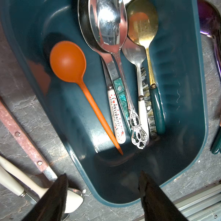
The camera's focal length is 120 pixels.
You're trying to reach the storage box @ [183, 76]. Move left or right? Right
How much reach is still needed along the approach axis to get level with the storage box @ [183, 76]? 9.6 centimetres
